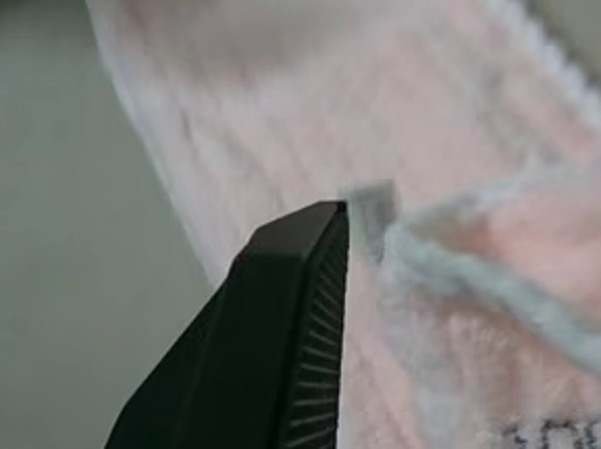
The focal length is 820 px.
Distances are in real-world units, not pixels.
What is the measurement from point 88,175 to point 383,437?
127mm

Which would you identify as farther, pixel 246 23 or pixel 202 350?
pixel 246 23

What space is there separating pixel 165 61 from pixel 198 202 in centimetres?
5.3

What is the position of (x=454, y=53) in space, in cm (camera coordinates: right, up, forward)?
(4.3, 4.8, 22.3)

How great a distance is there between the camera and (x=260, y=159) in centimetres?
22.4

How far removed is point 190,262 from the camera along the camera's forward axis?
22.0 cm

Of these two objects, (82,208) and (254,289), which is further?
(82,208)

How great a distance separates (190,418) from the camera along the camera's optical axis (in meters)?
0.066

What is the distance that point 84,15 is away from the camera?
271mm

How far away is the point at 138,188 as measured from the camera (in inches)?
9.30

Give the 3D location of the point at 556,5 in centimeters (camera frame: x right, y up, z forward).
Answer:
(7.3, 6.2, 22.2)

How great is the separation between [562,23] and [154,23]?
4.94 inches

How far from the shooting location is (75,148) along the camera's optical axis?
0.247 m

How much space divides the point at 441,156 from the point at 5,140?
133 millimetres

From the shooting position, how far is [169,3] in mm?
260

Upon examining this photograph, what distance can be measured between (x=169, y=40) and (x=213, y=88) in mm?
26

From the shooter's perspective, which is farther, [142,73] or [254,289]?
[142,73]

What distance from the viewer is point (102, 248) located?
22.9 centimetres

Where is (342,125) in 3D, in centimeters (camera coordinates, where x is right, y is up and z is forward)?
(1.1, 2.7, 22.1)

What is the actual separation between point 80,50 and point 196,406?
8.60 inches

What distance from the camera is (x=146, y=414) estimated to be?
0.070 meters
